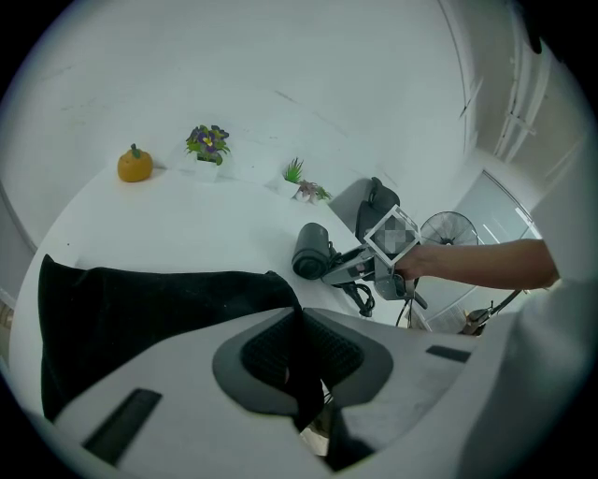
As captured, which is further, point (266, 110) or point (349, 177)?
point (349, 177)

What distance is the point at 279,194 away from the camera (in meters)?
0.515

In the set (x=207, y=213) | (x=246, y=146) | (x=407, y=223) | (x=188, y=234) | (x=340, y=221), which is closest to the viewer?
(x=407, y=223)

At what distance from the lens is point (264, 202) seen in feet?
1.424

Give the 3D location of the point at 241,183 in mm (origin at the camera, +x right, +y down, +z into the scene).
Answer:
(-194, -187, 449)

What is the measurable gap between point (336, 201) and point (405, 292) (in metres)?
0.620

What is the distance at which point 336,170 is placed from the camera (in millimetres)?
602

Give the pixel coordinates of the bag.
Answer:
[141,310]

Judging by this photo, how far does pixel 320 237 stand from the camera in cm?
28.6

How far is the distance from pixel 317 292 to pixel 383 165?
2.620 ft

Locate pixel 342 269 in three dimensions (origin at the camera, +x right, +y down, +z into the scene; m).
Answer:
(0.083, 0.060, 0.255)

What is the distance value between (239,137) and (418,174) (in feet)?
4.210

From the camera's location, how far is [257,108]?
0.316 metres

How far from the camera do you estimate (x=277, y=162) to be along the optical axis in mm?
471

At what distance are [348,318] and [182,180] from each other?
1.587ft

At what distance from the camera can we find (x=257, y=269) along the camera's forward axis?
250 millimetres

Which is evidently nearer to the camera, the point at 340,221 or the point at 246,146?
the point at 246,146

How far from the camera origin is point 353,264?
244mm
